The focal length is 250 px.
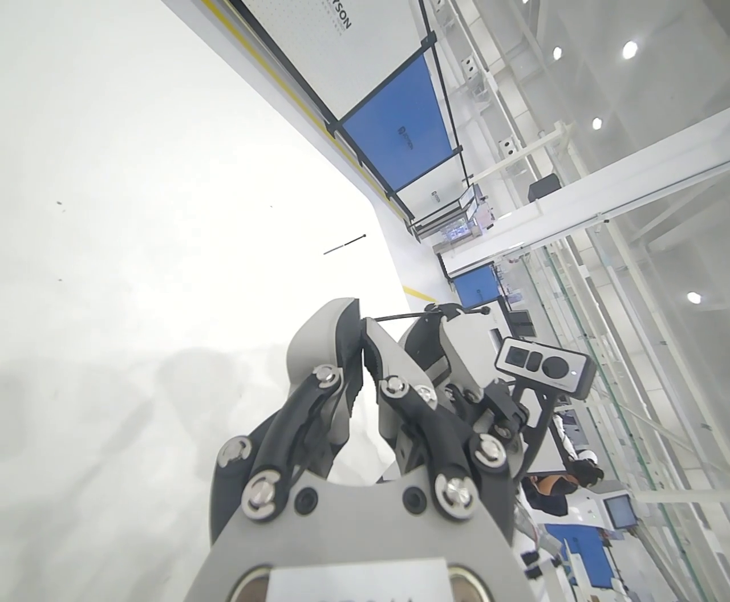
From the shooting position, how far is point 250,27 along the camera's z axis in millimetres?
1367

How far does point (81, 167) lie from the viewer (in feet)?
0.523

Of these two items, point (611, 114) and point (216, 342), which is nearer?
point (216, 342)

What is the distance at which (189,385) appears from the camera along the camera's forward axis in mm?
176

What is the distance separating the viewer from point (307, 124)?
166.5 centimetres

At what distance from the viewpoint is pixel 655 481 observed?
321.8cm

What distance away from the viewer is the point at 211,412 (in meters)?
0.183

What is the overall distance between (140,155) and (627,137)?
15.249 ft

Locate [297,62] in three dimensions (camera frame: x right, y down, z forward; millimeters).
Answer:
(-365, -1480, 1522)

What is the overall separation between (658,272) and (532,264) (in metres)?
1.283

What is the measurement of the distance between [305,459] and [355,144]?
2426 millimetres

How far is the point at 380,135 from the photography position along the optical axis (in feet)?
6.624

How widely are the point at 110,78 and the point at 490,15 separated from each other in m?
5.811

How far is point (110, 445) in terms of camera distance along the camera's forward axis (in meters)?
0.135

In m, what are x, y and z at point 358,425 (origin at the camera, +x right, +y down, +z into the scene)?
(0.000, 0.143, 0.312)

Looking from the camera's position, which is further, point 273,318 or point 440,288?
point 440,288

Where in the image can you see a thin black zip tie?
(398,314)

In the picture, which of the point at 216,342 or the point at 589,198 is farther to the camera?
the point at 589,198
